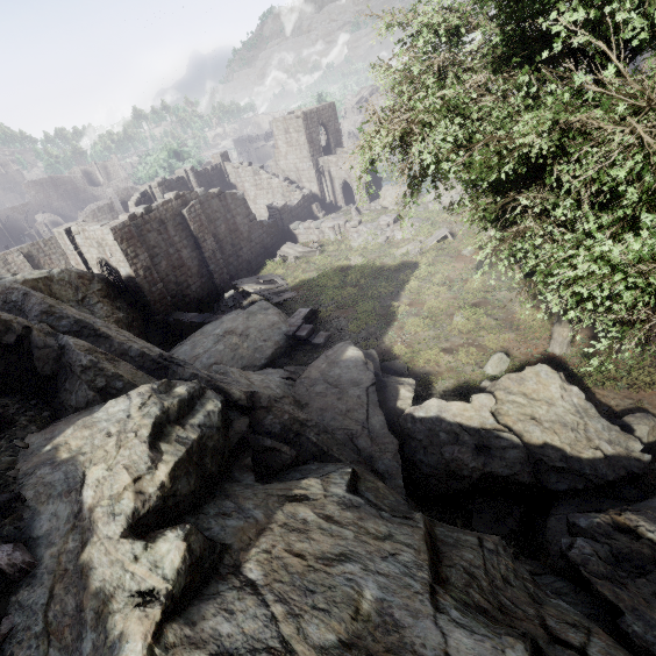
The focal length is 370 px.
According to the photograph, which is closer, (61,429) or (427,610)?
(427,610)

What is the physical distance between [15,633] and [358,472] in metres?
4.66

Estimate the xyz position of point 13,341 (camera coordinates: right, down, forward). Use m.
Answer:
(-6.98, 0.28, 8.25)

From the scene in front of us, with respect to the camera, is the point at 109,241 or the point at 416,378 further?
the point at 109,241

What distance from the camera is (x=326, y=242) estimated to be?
30364 millimetres

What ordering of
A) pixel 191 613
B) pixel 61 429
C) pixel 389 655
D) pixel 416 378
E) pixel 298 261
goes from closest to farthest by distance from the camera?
pixel 389 655, pixel 191 613, pixel 61 429, pixel 416 378, pixel 298 261

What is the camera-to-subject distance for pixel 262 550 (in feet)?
15.1

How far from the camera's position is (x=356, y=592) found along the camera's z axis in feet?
12.4

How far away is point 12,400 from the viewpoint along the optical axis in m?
7.70

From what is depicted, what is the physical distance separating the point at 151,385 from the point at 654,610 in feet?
25.7

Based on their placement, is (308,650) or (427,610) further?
(427,610)

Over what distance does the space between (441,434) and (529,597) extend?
5.42 m

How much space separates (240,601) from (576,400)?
8517mm

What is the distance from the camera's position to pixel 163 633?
3525mm

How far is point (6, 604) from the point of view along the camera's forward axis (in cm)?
410

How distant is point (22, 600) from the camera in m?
4.10

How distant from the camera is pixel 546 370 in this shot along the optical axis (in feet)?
30.8

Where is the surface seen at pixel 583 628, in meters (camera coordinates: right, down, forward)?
(2.62, 3.07, 3.92)

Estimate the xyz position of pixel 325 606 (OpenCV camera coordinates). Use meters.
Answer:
(-0.03, 2.66, 3.65)

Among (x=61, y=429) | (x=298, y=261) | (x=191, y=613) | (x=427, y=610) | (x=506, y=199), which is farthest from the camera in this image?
(x=298, y=261)

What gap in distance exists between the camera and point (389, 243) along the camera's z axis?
86.3 feet

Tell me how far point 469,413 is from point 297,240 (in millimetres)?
26197

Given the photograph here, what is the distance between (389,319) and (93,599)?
15.4 metres
